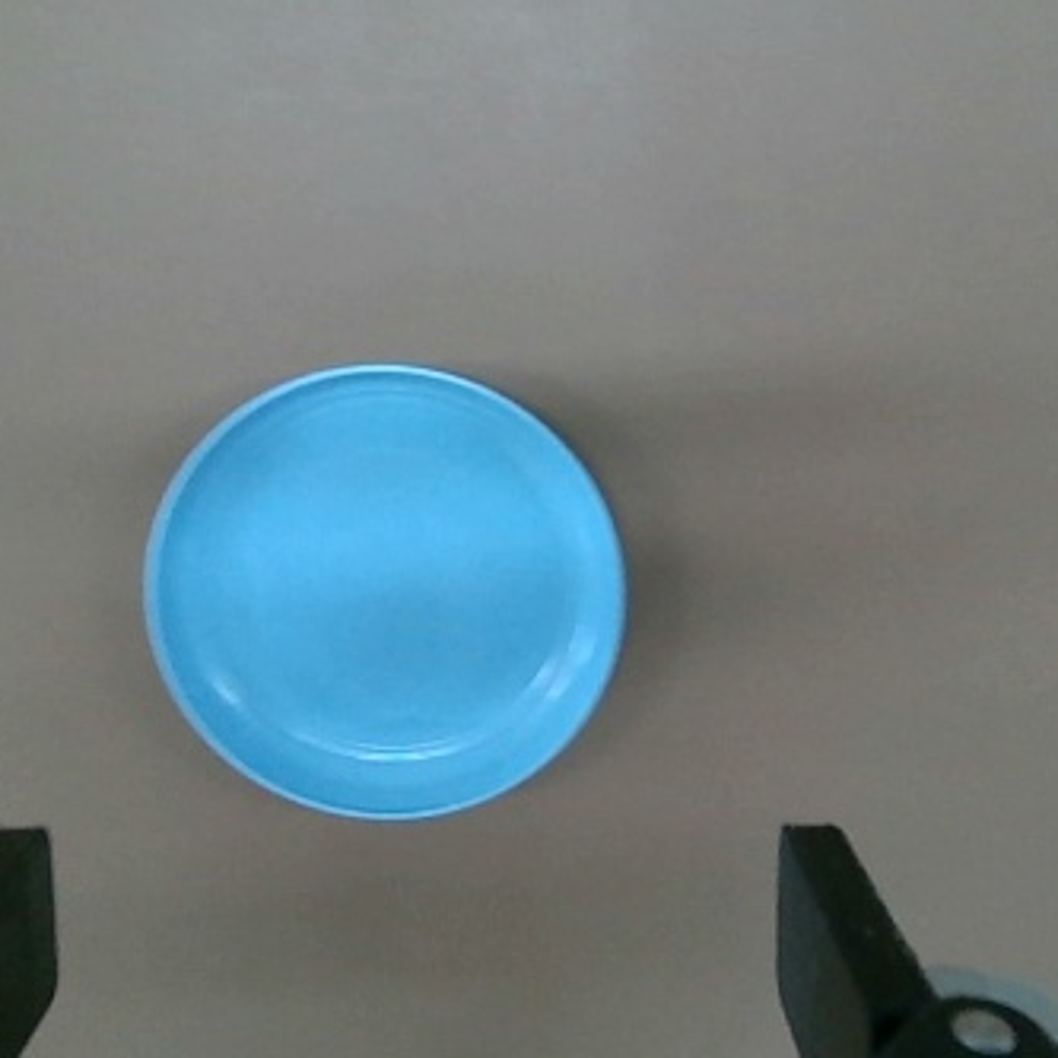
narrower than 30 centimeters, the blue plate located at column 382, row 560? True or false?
true
